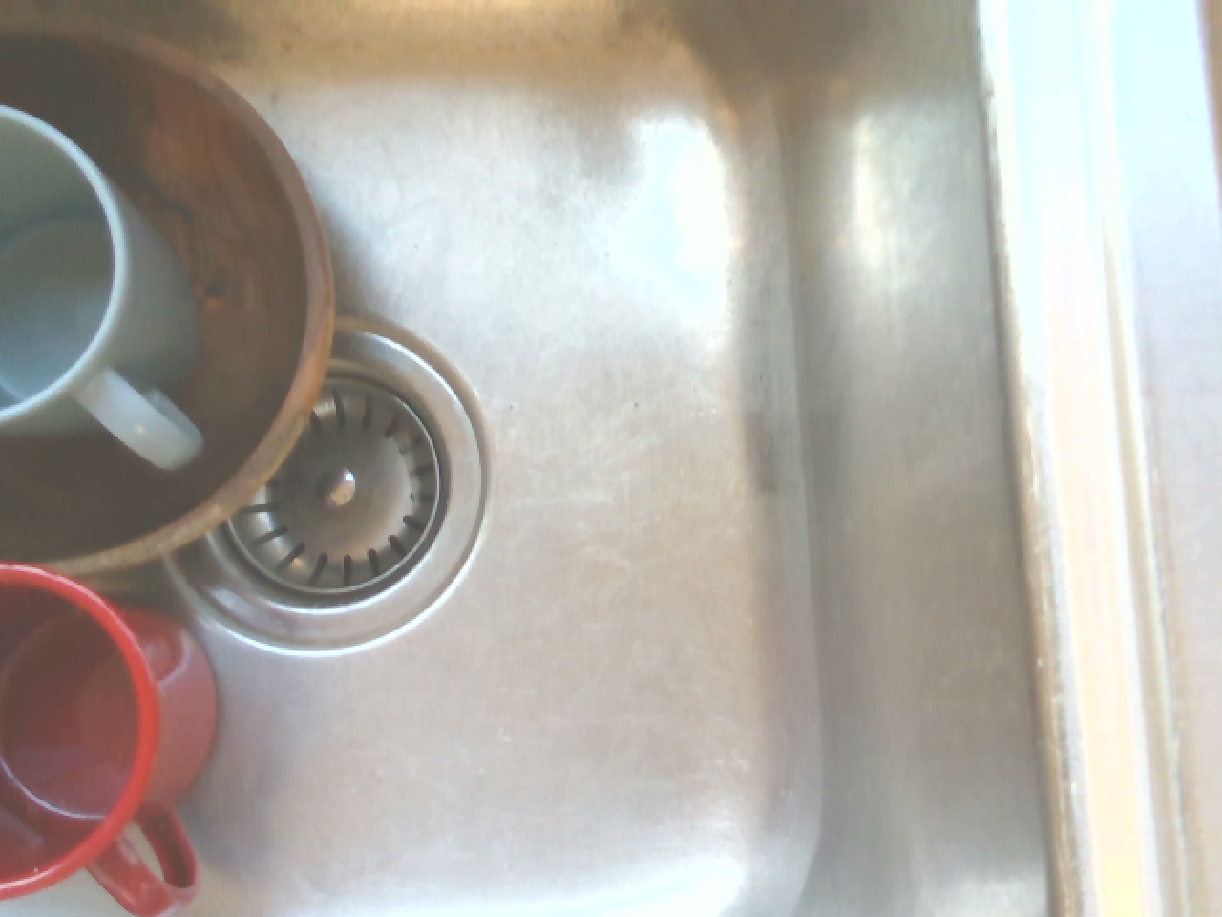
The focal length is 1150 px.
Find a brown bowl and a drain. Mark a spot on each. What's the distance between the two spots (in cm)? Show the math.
Brown bowl: pixel (218, 220), depth ~ 39.7 cm
Drain: pixel (346, 514), depth ~ 41.6 cm
Offset in the image plane ~ 10.9 cm
Depth offset = 41.6 - 39.7 = 1.9 cm
Distance = sqrt(offset in the image plane**2 + depth offset**2) = sqrt(10.9**2 + 1.9**2) = 11.1 cm
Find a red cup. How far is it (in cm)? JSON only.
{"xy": [107, 688], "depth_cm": 38.6}
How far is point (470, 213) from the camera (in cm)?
42.2
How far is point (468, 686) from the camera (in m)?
0.409
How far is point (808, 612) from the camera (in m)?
0.409
